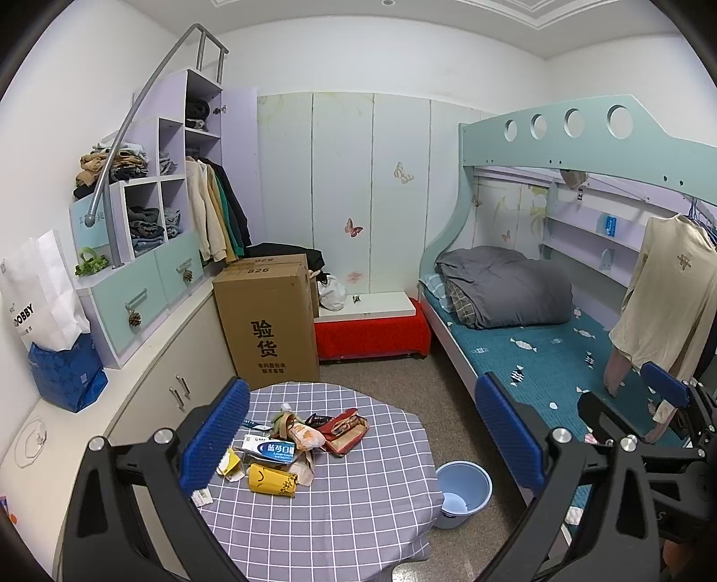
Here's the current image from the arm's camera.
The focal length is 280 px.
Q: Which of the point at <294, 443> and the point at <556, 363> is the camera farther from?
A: The point at <556, 363>.
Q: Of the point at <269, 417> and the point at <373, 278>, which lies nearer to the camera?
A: The point at <269, 417>.
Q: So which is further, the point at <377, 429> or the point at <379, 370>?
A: The point at <379, 370>.
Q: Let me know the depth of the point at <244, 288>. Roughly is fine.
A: 47 inches.
